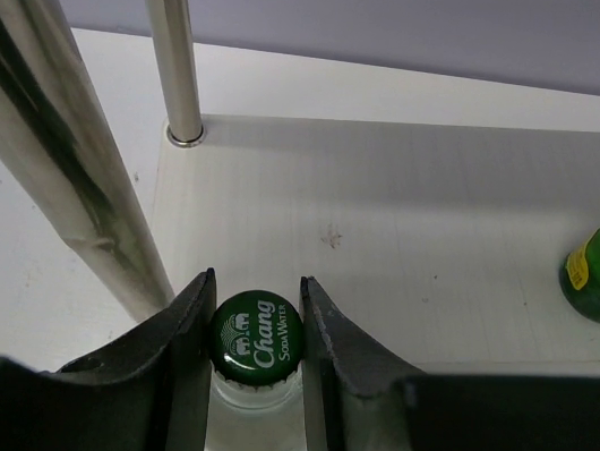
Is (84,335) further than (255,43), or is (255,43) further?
(255,43)

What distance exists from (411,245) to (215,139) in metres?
0.170

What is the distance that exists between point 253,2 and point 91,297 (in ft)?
1.022

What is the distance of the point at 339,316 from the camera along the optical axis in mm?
111

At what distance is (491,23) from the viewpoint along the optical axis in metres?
0.440

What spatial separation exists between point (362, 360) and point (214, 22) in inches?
17.72

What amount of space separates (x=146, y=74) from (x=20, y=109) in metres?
0.407

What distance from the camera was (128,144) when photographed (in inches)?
16.10

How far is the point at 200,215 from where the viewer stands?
31.6cm

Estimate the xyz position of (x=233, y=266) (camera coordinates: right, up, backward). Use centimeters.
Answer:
(-4.6, -2.8, -30.3)

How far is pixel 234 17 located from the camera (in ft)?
1.466

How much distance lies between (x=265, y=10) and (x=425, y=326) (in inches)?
13.11

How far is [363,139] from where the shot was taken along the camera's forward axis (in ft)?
1.199

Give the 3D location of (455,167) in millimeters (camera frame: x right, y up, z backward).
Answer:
(126, 47, -366)

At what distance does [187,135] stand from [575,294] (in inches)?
11.87

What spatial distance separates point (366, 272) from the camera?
1.032 ft

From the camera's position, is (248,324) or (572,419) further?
(248,324)

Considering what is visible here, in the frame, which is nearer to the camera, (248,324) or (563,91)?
(248,324)

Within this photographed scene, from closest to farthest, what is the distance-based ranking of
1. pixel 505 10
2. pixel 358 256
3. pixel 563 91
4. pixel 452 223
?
pixel 358 256
pixel 452 223
pixel 505 10
pixel 563 91

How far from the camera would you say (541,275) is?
1.090 ft

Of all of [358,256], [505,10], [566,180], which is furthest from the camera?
[505,10]

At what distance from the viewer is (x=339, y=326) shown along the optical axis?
4.00 inches

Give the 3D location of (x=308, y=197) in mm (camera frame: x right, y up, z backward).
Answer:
(6, 21, -335)
